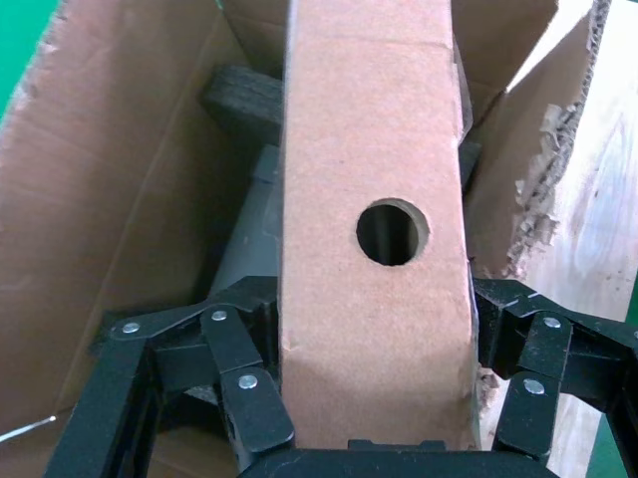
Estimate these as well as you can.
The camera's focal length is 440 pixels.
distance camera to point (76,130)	30.6 cm
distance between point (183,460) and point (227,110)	32.6 cm
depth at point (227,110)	42.0 cm
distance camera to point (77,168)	31.9 cm
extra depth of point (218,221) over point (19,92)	26.5 cm
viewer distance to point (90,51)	29.2 cm
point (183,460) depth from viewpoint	39.9 cm
